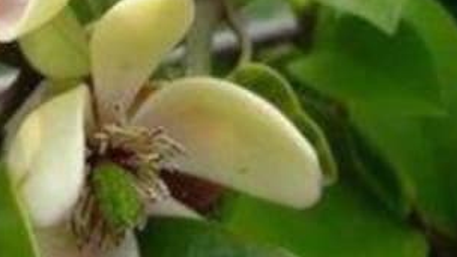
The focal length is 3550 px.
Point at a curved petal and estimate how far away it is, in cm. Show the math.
Location: (235, 140)
Endpoints: (151, 95), (320, 188)
Size in the image = sqrt((320 - 151)**2 + (188 - 95)**2) = 193 px
Actual size ~ 2.1 cm
Depth = focal length * actual size / size in the image = 3550 * 2.1 / 193 = 38.6 cm
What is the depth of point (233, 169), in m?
0.38
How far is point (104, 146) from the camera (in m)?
0.38
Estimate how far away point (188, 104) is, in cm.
38.0
